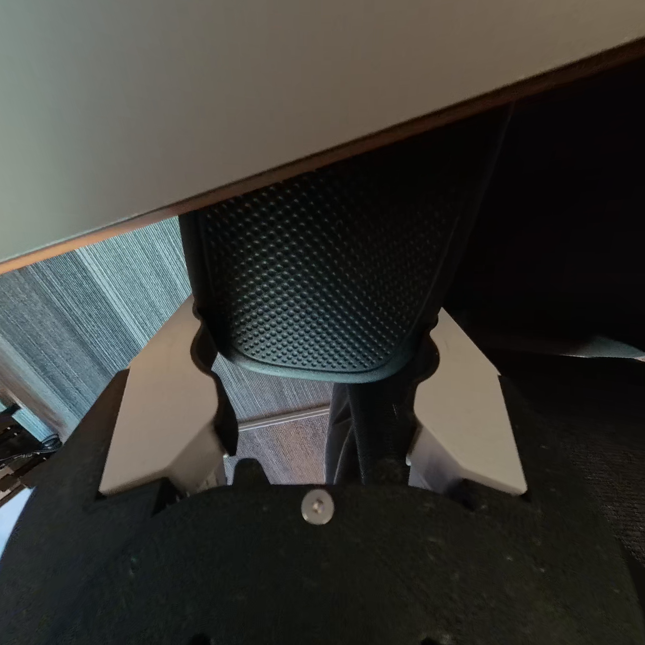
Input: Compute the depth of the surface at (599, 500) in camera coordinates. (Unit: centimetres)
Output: 16.3 cm
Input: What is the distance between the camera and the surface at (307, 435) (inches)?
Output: 44.2 in
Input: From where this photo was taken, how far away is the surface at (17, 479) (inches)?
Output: 40.9 in
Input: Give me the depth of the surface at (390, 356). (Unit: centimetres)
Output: 11.6 cm
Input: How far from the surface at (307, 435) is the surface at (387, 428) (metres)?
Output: 1.021 m
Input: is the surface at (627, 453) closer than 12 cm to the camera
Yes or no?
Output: no
